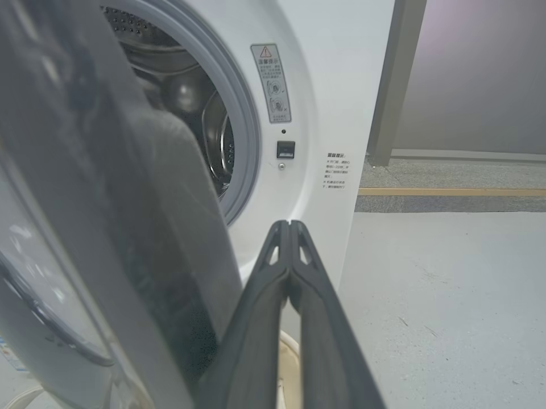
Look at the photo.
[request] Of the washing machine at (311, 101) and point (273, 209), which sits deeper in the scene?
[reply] It's point (273, 209).
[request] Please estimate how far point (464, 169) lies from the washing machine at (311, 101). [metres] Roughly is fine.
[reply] Looks like 1.34 m.
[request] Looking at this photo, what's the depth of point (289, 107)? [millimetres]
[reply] Roughly 316 mm.
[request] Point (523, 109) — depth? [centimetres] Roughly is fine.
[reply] Roughly 125 cm.
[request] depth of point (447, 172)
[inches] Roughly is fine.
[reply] Its depth is about 49 in.
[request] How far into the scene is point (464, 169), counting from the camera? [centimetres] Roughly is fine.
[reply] Estimated at 129 cm.
